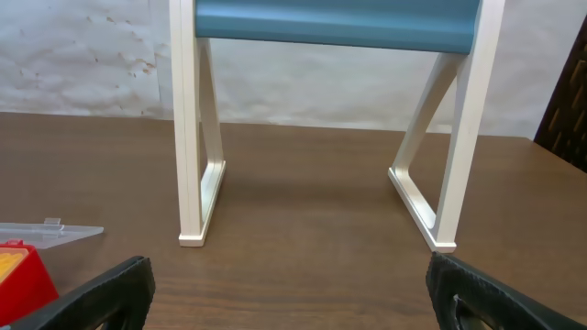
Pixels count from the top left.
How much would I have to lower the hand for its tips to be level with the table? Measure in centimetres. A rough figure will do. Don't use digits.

Eighteen centimetres.

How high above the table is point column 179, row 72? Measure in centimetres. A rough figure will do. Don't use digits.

Eighteen centimetres.

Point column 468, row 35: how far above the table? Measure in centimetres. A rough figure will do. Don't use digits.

Twenty-two centimetres.

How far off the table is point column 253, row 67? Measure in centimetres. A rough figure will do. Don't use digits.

Eleven centimetres.

